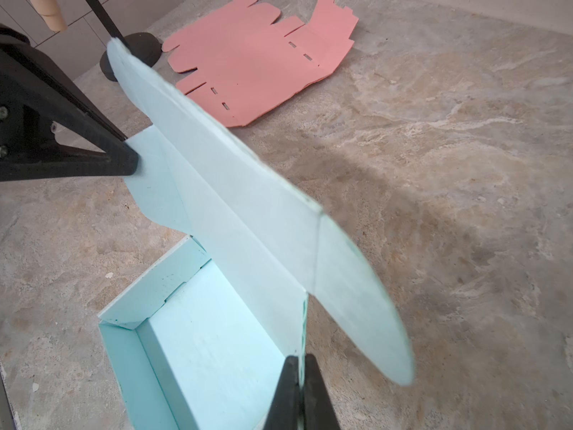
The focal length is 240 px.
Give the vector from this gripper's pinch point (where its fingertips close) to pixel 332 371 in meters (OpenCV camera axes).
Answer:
(0.036, 0.064, 0.098)

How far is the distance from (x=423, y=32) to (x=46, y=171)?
46.2 cm

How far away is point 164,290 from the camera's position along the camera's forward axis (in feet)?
0.770

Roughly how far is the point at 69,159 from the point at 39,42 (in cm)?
53.9

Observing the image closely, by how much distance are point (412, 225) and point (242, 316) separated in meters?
0.183

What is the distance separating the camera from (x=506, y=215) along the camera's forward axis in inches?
8.64

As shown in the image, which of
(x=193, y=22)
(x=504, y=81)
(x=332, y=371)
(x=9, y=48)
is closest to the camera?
(x=9, y=48)

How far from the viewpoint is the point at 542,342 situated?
171 millimetres

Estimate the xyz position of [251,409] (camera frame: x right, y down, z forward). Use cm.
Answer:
(-2.7, 14.6, 18.5)

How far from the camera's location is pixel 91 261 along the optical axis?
0.290 meters

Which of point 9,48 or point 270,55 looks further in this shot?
point 270,55

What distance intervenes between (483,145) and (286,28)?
1.165ft

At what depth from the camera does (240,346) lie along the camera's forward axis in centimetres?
20.9

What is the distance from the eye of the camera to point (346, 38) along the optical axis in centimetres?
37.0

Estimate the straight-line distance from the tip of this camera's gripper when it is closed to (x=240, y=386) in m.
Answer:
0.136

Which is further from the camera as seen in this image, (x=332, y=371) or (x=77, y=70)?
(x=77, y=70)

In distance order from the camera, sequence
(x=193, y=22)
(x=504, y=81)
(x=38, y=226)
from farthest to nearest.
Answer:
(x=193, y=22) → (x=38, y=226) → (x=504, y=81)

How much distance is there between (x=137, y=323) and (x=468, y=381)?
28.9 cm

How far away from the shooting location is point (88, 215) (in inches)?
12.75

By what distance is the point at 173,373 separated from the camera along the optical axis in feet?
0.689

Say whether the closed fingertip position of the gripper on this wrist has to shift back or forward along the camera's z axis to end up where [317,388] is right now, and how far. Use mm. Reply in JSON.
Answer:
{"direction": "back", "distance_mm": 20}

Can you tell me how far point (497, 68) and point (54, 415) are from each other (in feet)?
1.945

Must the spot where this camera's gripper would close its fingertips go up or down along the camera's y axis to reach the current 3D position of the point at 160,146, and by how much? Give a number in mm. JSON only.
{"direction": "up", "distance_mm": 99}

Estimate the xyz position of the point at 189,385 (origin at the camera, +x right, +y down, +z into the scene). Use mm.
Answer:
(-83, 138, 203)

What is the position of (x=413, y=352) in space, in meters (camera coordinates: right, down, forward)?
(0.105, 0.106, 0.188)

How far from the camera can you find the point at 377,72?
0.342 metres

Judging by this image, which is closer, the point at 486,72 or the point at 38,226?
the point at 486,72
